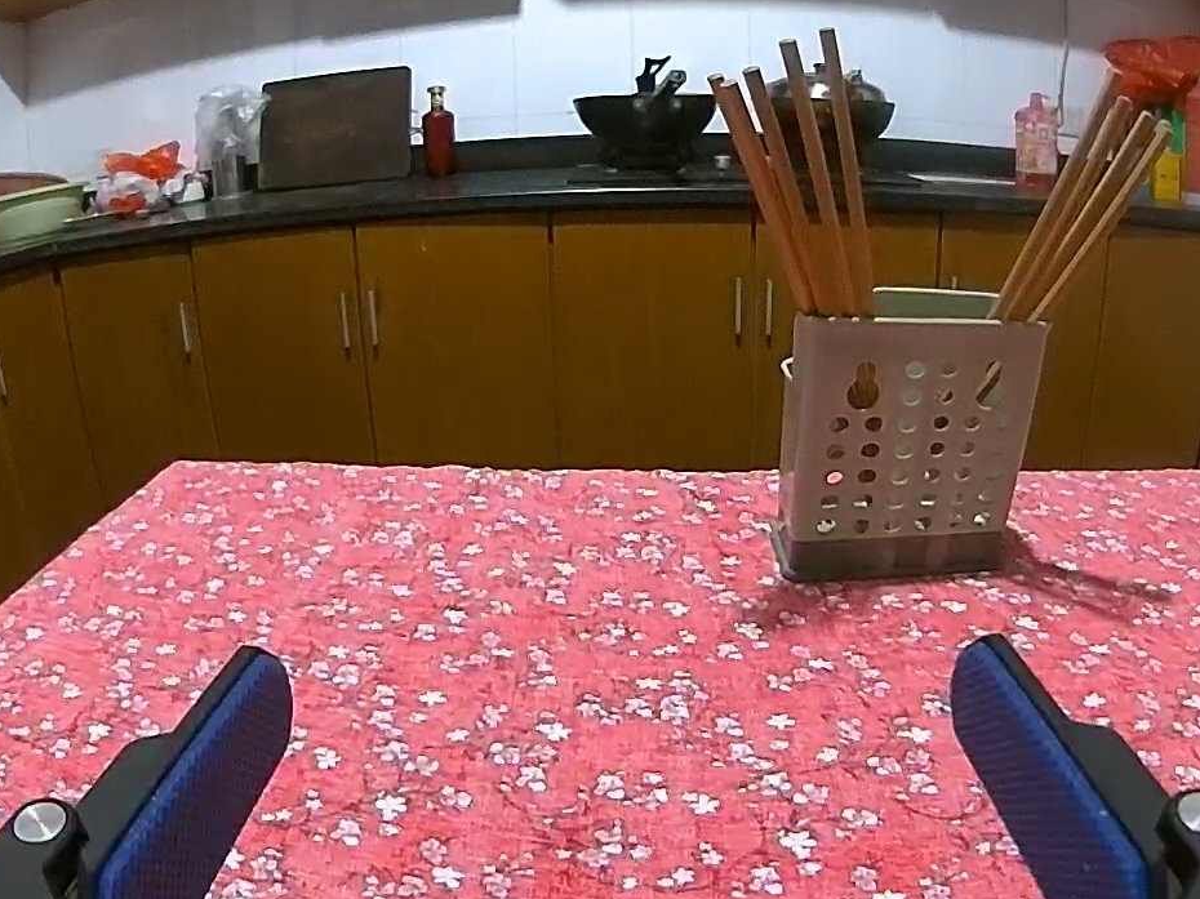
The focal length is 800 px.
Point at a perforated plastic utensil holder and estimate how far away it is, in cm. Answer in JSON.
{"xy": [907, 412], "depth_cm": 37.7}
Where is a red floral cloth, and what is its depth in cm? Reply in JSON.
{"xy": [627, 889], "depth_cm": 22.8}
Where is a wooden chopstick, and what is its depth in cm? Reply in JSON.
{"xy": [728, 97], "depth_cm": 30.2}
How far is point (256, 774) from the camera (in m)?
0.096
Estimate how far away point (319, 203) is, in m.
1.525
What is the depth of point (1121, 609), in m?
0.362
